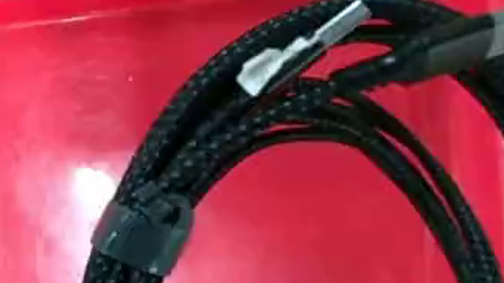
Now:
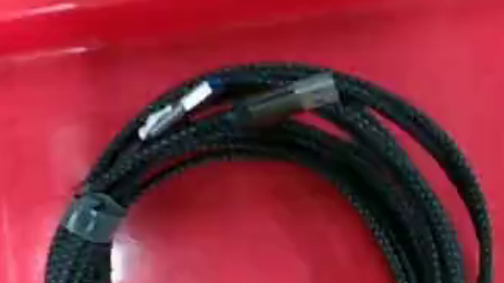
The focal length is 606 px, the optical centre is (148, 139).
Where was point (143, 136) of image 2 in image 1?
moved
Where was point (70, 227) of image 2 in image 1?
moved
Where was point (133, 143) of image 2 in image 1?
moved
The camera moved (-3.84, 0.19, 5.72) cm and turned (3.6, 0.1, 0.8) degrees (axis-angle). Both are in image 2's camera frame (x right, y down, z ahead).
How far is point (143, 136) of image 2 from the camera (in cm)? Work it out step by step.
Same point in image 1: it moved, so can't triangulate
Estimated depth ≈ 23.3 cm
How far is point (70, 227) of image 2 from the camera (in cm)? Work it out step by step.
Same point in image 1: it moved, so can't triangulate
Estimated depth ≈ 24.0 cm
